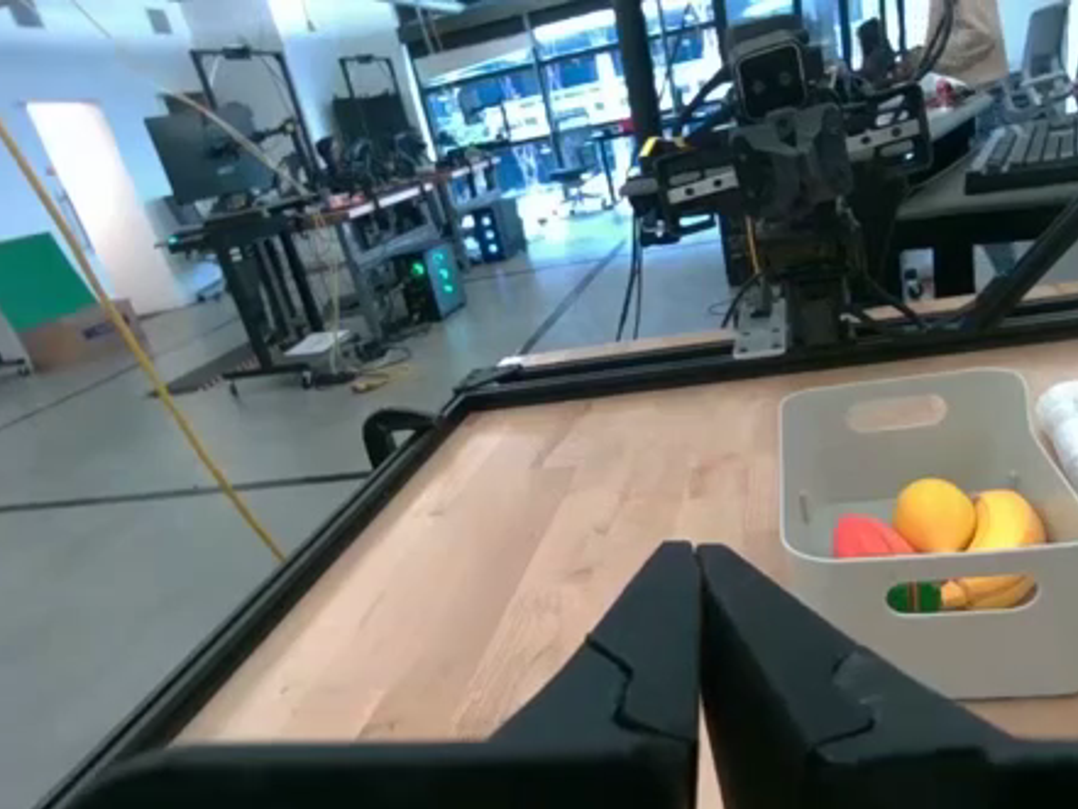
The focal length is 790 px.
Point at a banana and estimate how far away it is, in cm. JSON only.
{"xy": [1010, 526], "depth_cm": 40.0}
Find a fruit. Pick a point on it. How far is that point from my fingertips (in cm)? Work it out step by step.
Where the fingertips would meet: at (703, 586), depth ≈ 11.0 cm
Fruit: at (935, 514), depth ≈ 41.6 cm
Ahead = object depth - fingertip depth = 41.6 - 11.0 = 30.6 cm
Right of the fingertips ≈ 15.1 cm
Down from the fingertips ≈ 1.6 cm
Total distance = sqrt(ahead^2 + right^2 + down^2) = sqrt(30.6^2 + 15.1^2 + 1.6^2) = 34.2 cm
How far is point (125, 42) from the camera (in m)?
4.74
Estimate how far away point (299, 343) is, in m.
4.36
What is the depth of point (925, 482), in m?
0.44
